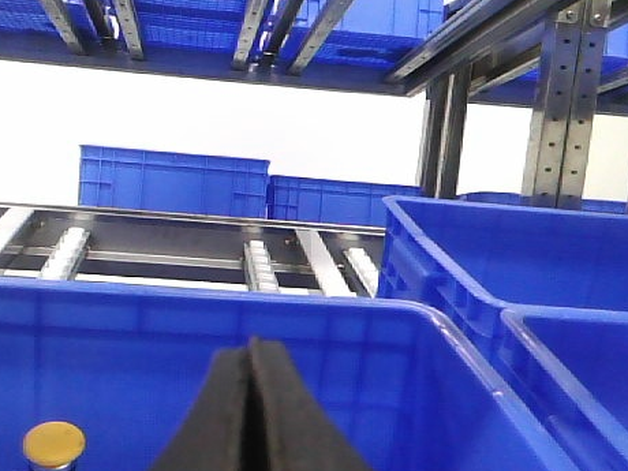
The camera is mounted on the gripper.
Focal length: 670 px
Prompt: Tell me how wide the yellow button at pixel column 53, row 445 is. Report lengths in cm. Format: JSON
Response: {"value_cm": 3.7}

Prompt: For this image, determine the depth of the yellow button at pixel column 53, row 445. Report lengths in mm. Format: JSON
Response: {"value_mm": 411}

